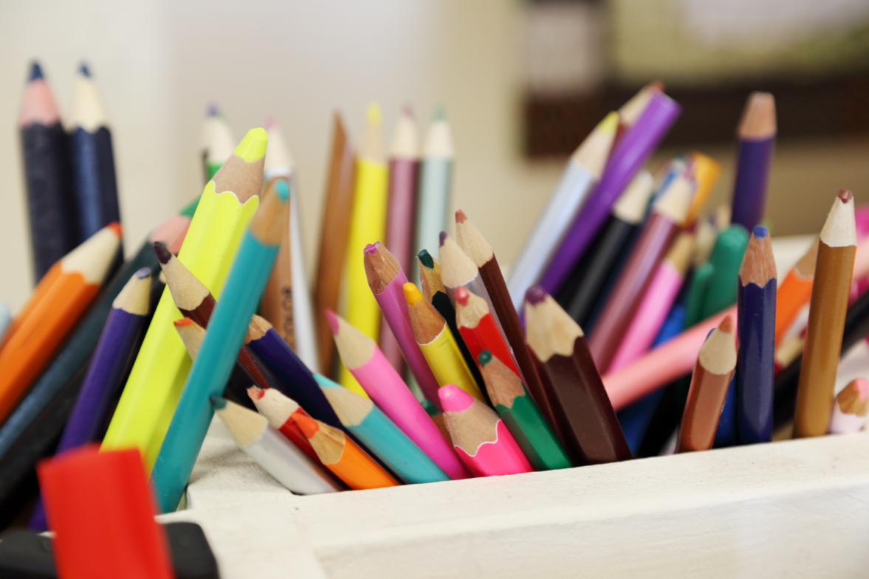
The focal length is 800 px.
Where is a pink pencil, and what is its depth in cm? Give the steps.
Pixel: (392, 393)
Endpoints: (325, 310), (460, 476)
Span in the image = √((460 - 325)² + (476 - 310)²) = 214 px
True span ≈ 4.2 cm
Distance from the camera = focal length × true span / span in the image = 800 × 4.2 / 214 = 15.7 cm
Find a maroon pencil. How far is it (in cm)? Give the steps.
Pixel: (641, 271)
Endpoints: (595, 363), (686, 177)
Span in the image = √((686 - 595)² + (363 - 177)²) = 207 px
True span ≈ 5.7 cm
Distance from the camera = focal length × true span / span in the image = 800 × 5.7 / 207 = 22.0 cm
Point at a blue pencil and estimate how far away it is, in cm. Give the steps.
Pixel: (219, 347)
Endpoints: (159, 505), (284, 182)
Span in the image = √((284 - 159)² + (505 - 182)²) = 346 px
True span ≈ 6.0 cm
Distance from the camera = focal length × true span / span in the image = 800 × 6.0 / 346 = 13.9 cm
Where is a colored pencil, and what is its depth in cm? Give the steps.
Pixel: (212, 271)
Endpoints: (126, 446), (259, 128)
Span in the image = √((259 - 126)² + (446 - 128)²) = 345 px
True span ≈ 6.7 cm
Distance from the camera = focal length × true span / span in the image = 800 × 6.7 / 345 = 15.5 cm
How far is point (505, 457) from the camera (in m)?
0.158
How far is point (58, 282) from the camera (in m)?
0.177
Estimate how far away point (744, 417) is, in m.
0.169
